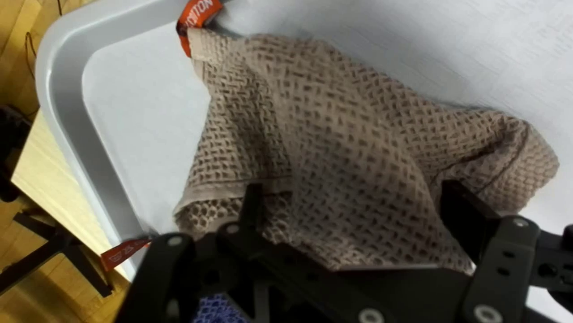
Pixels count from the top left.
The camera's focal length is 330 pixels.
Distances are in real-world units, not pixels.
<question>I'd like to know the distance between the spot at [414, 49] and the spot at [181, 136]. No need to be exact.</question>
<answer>14 cm</answer>
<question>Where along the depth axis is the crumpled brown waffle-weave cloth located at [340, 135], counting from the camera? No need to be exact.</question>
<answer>13 cm</answer>
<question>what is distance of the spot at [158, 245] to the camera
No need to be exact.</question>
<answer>10 cm</answer>
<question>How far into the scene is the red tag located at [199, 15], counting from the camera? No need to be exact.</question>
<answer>16 cm</answer>
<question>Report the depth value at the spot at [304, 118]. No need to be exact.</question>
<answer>13 cm</answer>
